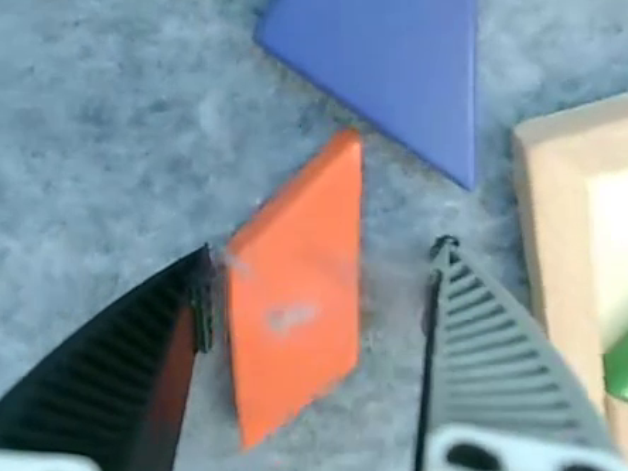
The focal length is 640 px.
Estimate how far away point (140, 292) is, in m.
0.110
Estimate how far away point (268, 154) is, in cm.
11.5
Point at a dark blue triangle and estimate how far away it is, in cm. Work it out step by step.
Position in the image: (372, 17)
Opposite edges: (269, 9), (476, 10)
Size in the image = sqrt((476 - 269)**2 + (10 - 9)**2) = 207 px
Physical size ~ 3.1 cm
Distance = focal length * physical size / size in the image = 640 * 3.1 / 207 = 9.6 cm
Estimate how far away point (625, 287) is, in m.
0.127
